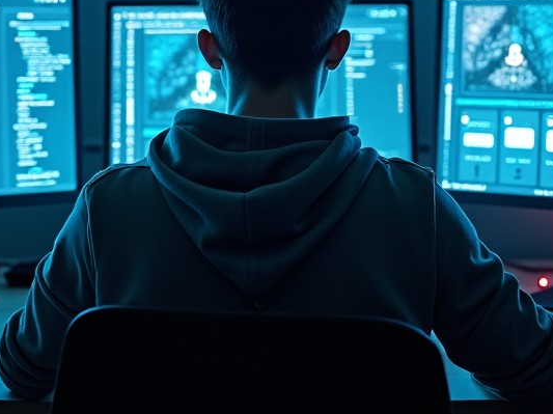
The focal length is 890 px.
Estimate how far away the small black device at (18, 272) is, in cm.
178.3
